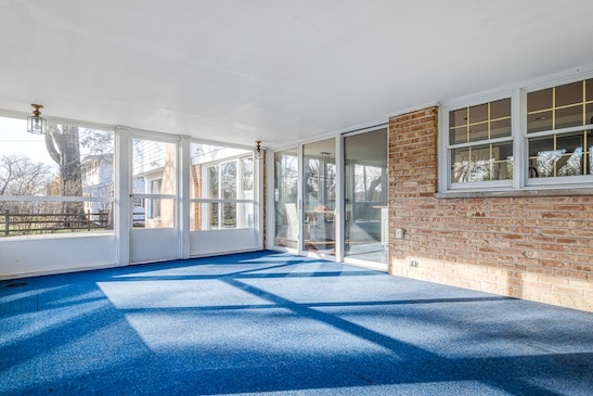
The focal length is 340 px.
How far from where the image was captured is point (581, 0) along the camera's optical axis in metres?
2.44

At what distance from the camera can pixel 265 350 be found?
2497mm

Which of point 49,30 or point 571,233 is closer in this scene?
point 49,30

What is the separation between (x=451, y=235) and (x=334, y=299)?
1929mm

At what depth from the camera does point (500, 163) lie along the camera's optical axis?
4.26m

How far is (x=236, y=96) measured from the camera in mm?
4429

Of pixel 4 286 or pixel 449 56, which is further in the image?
pixel 4 286

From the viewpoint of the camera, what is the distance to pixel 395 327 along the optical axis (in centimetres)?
298

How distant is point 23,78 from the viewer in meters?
3.86

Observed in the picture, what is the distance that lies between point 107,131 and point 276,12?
4.66 metres

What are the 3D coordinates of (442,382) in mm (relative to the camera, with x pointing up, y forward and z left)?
(-1146, 2061, -909)

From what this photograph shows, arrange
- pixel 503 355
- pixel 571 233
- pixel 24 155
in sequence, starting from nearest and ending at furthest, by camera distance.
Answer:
pixel 503 355 → pixel 571 233 → pixel 24 155

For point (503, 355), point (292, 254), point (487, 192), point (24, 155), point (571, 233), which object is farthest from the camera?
point (292, 254)

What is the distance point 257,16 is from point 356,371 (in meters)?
2.67

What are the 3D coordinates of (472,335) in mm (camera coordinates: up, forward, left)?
(-1157, 2795, -1473)

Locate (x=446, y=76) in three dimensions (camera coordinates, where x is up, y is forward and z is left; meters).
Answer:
(1.37, 3.85, -1.69)

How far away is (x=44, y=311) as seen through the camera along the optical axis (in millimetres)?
3412

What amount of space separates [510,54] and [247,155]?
572cm

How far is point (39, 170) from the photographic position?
5.27 m

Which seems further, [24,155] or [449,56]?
[24,155]

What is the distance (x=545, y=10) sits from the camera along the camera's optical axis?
2.55 meters

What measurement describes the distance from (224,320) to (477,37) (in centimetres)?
340

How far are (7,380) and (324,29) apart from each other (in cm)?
334
